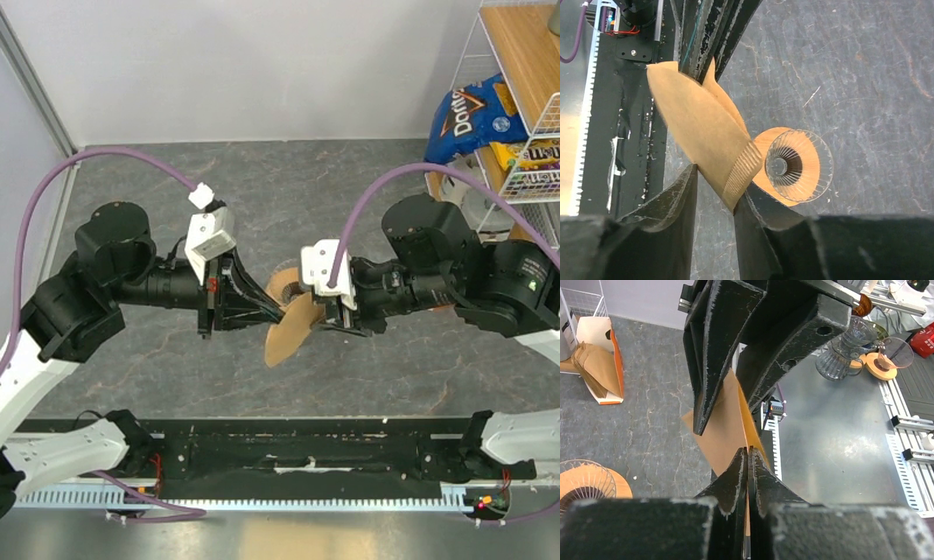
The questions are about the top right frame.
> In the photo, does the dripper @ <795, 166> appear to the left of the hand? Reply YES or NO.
NO
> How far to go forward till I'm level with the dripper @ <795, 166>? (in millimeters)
132 millimeters.
